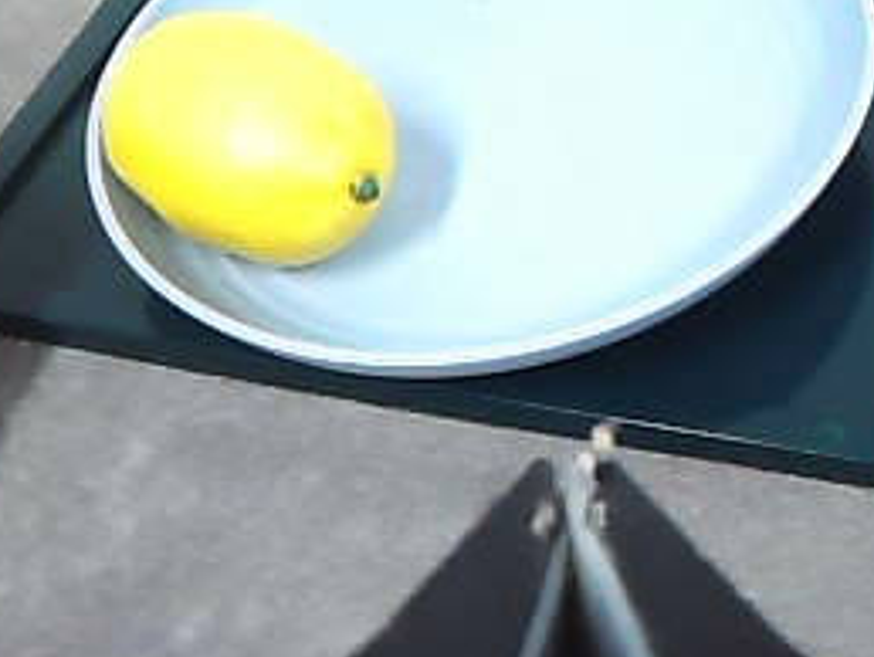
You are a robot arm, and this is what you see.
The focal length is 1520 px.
[request] A card covers exactly one half of the image, right or left. Which half must it be if the yellow lemon is hidden?
[reply] left
[request] With 12 o'clock as straight ahead, which is closer to the direction of the yellow lemon for a viewer in front of the camera looking back at it: 9 o'clock or 3 o'clock?
[reply] 3 o'clock
